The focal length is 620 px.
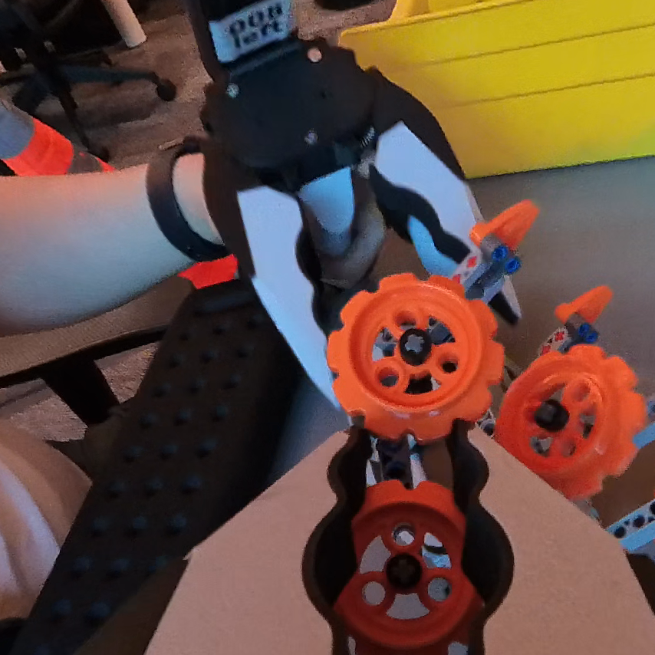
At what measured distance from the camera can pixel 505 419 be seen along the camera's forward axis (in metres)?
0.164

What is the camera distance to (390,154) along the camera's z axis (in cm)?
29.9

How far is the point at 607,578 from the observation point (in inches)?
3.11

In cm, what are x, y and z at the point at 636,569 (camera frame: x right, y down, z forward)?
(4.6, 3.5, 8.0)

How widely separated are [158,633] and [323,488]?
0.127 ft

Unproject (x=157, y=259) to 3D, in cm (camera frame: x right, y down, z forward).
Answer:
(-10.0, -3.4, 42.3)

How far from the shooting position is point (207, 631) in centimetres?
7.7

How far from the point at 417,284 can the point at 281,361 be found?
213mm

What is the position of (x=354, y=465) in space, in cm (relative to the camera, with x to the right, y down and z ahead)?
(0.6, 2.9, 12.4)

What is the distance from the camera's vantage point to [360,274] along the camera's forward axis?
0.352 metres

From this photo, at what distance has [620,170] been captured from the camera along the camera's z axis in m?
0.393

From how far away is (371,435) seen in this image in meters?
0.145

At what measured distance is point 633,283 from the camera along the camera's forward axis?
32.4cm

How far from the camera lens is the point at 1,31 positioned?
92.69 inches
